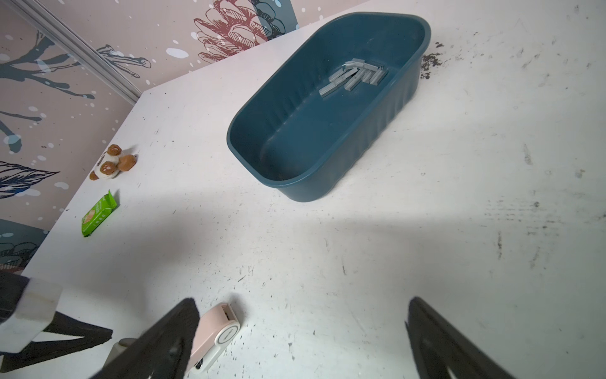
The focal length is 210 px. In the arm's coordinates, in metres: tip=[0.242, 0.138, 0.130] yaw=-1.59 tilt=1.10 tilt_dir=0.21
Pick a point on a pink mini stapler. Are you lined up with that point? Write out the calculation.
Pink mini stapler: at (219, 324)
Going straight down, the gripper lands at: (356, 321)
Gap right in the picture ~ -0.123 m
Gap up in the picture ~ 0.001 m
Picture right, in the arm's axes = (cos(yaw), sin(yaw)) = (cos(-1.59), sin(-1.59)) = (-0.019, -1.000)
Picture up, in the arm's axes = (-sin(yaw), cos(yaw)) = (1.000, -0.019)
Move = gap right * picture right + gap up * picture up = -0.123 * (-0.019, -1.000) + 0.001 * (1.000, -0.019) = (0.003, 0.123) m
Target = tip + move = (0.242, 0.138) + (0.003, 0.123) = (0.245, 0.261) m
Distance to move = sqrt(0.003**2 + 0.123**2) = 0.123 m
Lined up (within 0.02 m)? 0.123 >= 0.02, so no
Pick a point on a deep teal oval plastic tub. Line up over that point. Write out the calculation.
Deep teal oval plastic tub: at (297, 136)
Going straight down, the gripper lands at: (356, 321)
Gap right in the picture ~ -0.051 m
Gap up in the picture ~ 0.222 m
Picture right, in the arm's axes = (cos(yaw), sin(yaw)) = (cos(-1.59), sin(-1.59)) = (-0.019, -1.000)
Picture up, in the arm's axes = (-sin(yaw), cos(yaw)) = (1.000, -0.019)
Move = gap right * picture right + gap up * picture up = -0.051 * (-0.019, -1.000) + 0.222 * (1.000, -0.019) = (0.223, 0.047) m
Target = tip + move = (0.242, 0.138) + (0.223, 0.047) = (0.465, 0.185) m
Distance to move = sqrt(0.223**2 + 0.047**2) = 0.228 m
Lined up before the move (within 0.02 m)? 0.228 >= 0.02, so no
